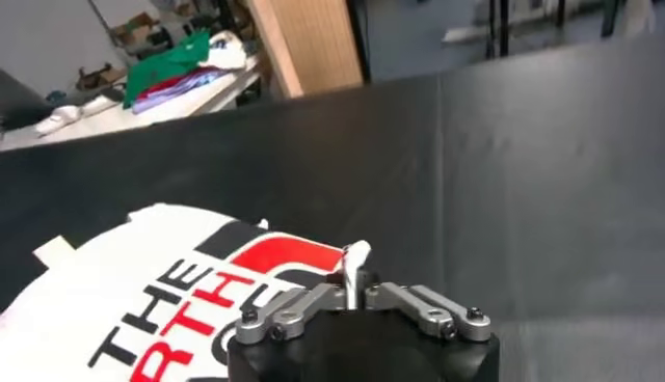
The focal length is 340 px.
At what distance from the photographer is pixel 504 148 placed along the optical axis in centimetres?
29.9

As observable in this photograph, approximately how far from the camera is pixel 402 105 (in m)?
0.43

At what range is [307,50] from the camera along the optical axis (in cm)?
179.4

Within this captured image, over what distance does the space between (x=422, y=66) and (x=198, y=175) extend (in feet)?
8.92

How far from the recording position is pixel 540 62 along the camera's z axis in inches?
15.92

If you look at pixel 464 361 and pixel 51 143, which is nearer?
pixel 464 361

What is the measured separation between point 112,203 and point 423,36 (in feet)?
11.74

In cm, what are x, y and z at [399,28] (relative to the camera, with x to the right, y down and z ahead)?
(74.7, -192.6, 391.1)

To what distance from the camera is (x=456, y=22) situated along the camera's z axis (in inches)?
138.40

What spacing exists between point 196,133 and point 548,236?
20.82 inches

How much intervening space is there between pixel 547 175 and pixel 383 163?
140mm

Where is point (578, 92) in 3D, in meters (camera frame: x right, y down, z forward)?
(0.240, -0.102, 0.333)

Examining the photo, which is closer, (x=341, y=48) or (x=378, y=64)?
(x=341, y=48)

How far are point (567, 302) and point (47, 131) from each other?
1211mm

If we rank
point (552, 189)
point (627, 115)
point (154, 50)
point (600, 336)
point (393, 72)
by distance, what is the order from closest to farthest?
point (600, 336) < point (552, 189) < point (627, 115) < point (154, 50) < point (393, 72)

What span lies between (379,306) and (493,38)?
126.59 inches

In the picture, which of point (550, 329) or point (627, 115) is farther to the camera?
point (627, 115)

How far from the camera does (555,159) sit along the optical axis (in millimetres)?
270

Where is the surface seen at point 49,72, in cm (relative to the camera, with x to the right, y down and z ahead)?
(-253.5, -110.3, 301.4)

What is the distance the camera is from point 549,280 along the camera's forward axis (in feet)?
0.64

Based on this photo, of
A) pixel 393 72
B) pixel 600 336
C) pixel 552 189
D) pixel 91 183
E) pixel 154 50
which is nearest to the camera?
pixel 600 336

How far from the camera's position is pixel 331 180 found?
1.124 ft

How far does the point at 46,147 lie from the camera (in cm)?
82.2
